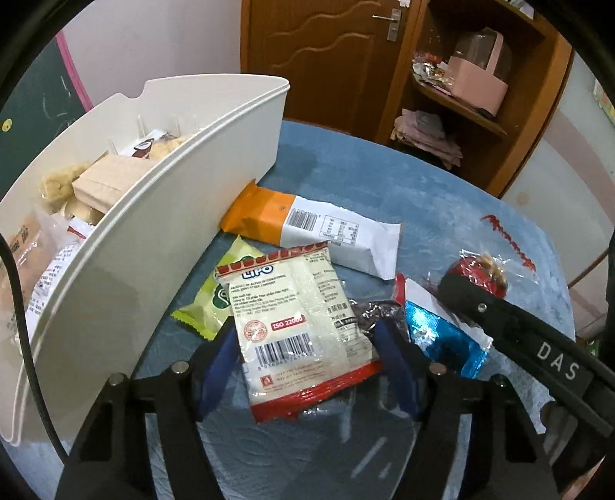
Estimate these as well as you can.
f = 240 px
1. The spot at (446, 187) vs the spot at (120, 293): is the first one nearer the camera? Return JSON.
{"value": false}
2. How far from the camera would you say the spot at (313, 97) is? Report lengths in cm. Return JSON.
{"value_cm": 108.8}
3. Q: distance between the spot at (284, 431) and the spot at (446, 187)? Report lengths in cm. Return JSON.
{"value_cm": 28.9}
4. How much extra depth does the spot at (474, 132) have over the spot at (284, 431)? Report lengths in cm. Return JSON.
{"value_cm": 52.9}
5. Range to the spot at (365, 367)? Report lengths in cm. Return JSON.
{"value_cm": 9.8}
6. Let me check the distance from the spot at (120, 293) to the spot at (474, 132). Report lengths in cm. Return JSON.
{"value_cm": 104.8}
